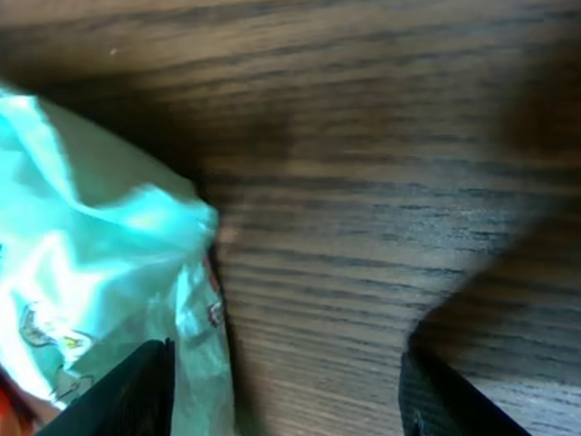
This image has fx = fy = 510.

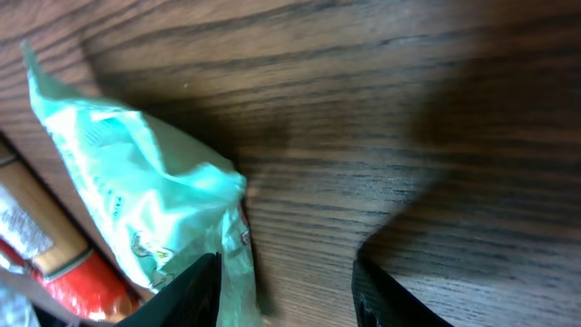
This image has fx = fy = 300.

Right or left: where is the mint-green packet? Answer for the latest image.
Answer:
left
